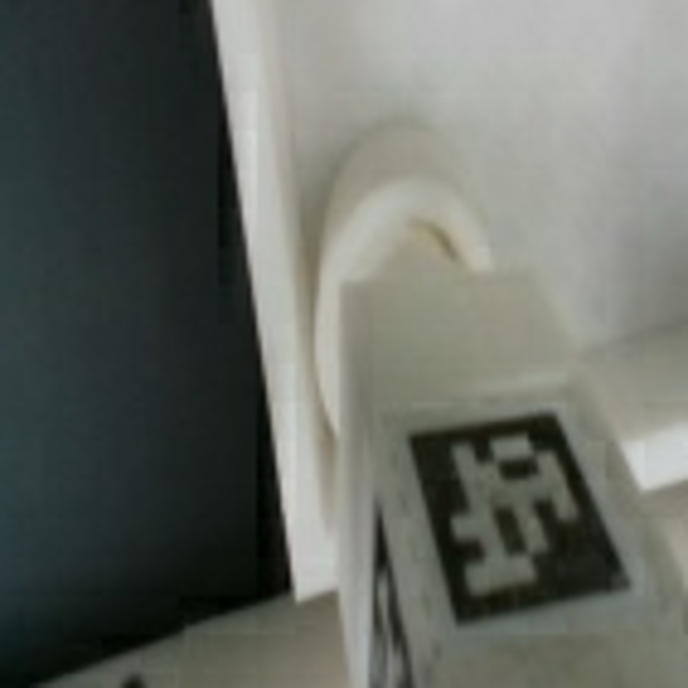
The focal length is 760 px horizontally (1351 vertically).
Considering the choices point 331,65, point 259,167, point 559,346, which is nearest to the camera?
point 559,346

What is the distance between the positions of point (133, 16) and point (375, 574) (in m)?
0.091

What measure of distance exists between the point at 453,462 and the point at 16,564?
0.399 feet

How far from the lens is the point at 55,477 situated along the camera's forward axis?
171 millimetres

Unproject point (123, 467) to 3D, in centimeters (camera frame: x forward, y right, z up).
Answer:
(17.1, -4.7, -1.5)

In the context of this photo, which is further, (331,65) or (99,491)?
(99,491)

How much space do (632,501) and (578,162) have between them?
0.258 feet

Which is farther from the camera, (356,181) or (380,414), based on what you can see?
(356,181)

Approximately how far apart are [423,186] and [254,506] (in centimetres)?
6.4

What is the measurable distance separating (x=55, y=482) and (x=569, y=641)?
0.128 m

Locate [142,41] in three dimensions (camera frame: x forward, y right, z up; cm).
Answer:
(15.3, -3.8, 3.3)

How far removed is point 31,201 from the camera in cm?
15.9

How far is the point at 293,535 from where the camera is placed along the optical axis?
13.6 cm

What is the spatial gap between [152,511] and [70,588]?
2.1 cm

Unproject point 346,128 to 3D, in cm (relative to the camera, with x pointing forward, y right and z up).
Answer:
(15.4, 0.1, 2.4)

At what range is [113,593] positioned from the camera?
0.177 m

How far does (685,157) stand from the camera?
0.155 metres

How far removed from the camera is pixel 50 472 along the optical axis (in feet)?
0.561

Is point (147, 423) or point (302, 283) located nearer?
point (302, 283)

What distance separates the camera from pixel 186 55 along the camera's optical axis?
15.4cm

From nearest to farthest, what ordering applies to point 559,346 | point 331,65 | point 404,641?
point 404,641
point 559,346
point 331,65

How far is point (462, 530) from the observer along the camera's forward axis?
0.083m

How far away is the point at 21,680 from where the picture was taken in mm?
181
